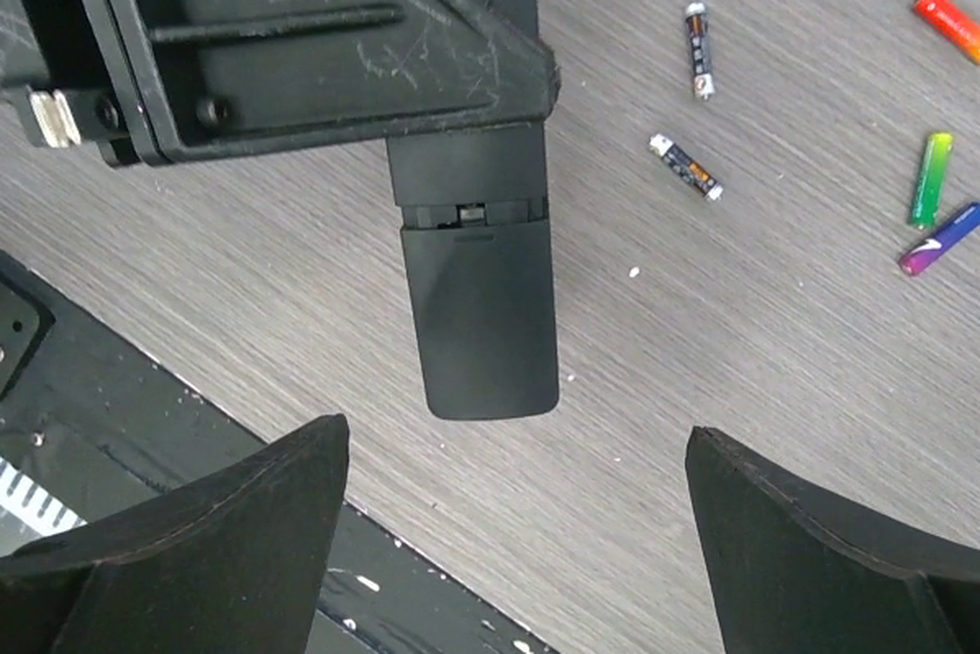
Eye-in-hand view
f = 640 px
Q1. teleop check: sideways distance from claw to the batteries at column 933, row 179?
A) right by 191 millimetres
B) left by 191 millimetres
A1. A) right by 191 millimetres

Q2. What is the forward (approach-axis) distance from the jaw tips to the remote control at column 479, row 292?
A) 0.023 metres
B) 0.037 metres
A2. B) 0.037 metres

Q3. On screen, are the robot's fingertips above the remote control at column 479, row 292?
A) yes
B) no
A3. B) no

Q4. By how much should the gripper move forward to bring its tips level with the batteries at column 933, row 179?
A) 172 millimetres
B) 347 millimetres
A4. A) 172 millimetres

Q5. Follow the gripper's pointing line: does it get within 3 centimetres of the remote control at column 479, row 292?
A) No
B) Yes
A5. B) Yes

